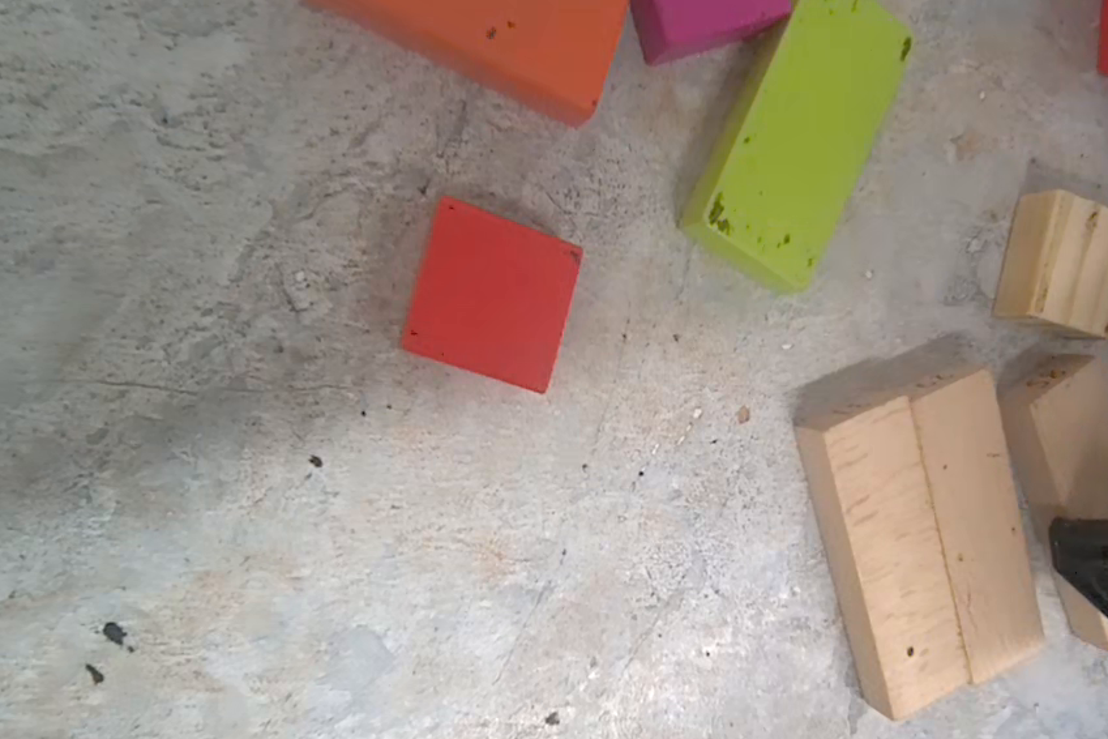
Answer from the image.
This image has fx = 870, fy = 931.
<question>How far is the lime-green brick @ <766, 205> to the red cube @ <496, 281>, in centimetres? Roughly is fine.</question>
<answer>Around 6cm, point to point.</answer>
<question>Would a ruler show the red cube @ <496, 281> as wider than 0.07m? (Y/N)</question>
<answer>N.</answer>
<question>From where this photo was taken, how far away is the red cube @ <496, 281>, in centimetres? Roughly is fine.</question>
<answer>18cm or so.</answer>
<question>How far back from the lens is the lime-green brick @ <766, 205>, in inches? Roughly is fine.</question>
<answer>It's about 8in away.</answer>
